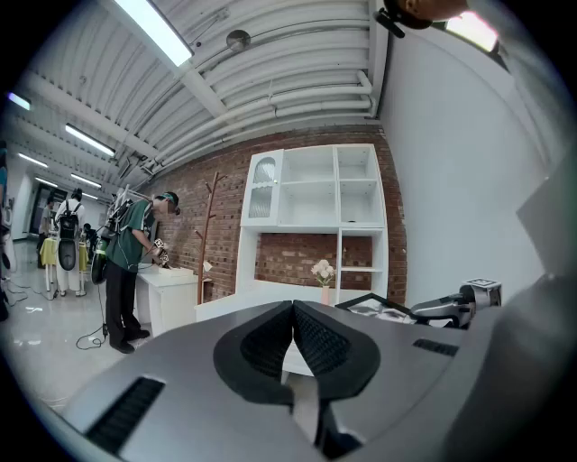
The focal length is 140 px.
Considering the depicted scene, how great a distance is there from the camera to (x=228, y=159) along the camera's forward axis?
5.435 feet

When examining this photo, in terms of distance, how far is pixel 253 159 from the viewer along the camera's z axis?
1.093m

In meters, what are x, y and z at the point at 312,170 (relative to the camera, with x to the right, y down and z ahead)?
(0.197, -0.581, 1.193)

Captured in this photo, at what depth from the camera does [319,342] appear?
0.234 ft

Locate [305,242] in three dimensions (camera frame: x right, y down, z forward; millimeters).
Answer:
(122, 84, 1177)

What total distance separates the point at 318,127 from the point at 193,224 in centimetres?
201.6

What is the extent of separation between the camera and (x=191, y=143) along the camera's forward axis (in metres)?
1.598

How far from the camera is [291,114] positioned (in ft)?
3.964

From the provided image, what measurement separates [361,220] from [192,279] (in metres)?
1.675

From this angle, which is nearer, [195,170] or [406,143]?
[406,143]

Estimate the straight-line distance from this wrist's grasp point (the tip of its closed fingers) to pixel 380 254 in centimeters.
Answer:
87.2

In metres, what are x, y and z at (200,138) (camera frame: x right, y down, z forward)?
(-1.311, -1.366, 1.532)

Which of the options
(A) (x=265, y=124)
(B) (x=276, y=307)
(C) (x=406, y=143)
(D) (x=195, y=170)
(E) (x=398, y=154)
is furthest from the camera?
(D) (x=195, y=170)

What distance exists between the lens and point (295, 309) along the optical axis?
10.0 cm

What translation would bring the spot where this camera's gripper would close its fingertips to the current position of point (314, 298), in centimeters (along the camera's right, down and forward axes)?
(17.1, 45.8, 88.7)

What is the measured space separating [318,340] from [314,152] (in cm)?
120.3

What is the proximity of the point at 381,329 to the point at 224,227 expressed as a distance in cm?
159.5

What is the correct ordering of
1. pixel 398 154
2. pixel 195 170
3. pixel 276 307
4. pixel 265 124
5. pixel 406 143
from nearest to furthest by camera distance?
1. pixel 276 307
2. pixel 406 143
3. pixel 398 154
4. pixel 265 124
5. pixel 195 170

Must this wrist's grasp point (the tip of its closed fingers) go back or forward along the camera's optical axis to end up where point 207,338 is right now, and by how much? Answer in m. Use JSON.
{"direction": "back", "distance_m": 0.059}

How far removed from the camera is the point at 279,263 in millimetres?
1202

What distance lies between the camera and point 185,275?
125.2cm

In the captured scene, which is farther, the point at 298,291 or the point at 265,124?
the point at 265,124

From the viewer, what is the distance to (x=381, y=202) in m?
0.765

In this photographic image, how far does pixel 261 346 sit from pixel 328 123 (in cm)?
193.8

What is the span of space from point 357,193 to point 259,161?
859 millimetres

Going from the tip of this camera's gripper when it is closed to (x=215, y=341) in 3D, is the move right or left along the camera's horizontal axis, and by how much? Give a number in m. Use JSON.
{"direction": "left", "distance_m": 0.044}

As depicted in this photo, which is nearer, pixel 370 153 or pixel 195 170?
pixel 370 153
